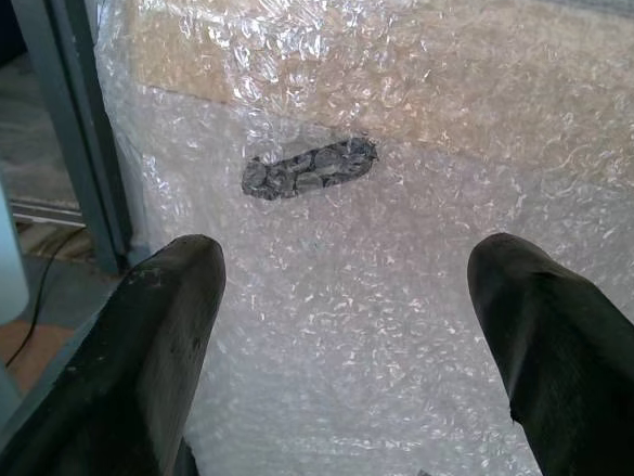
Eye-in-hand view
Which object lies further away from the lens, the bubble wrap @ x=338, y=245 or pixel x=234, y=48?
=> The bubble wrap @ x=338, y=245.
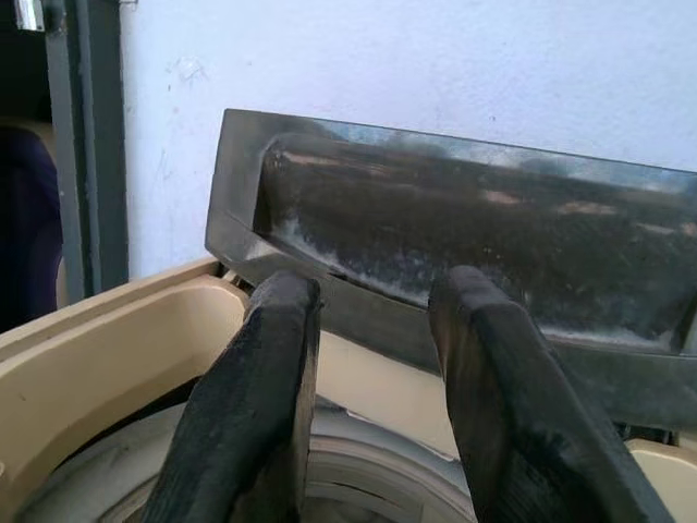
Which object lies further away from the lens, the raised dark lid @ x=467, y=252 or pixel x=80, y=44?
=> Pixel x=80, y=44.
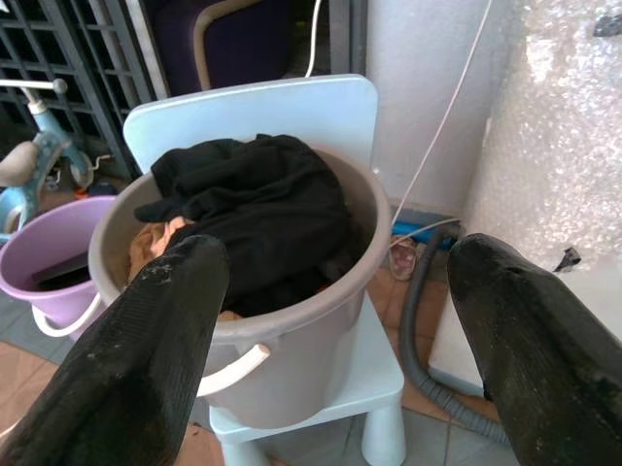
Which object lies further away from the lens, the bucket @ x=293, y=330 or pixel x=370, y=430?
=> Pixel x=370, y=430.
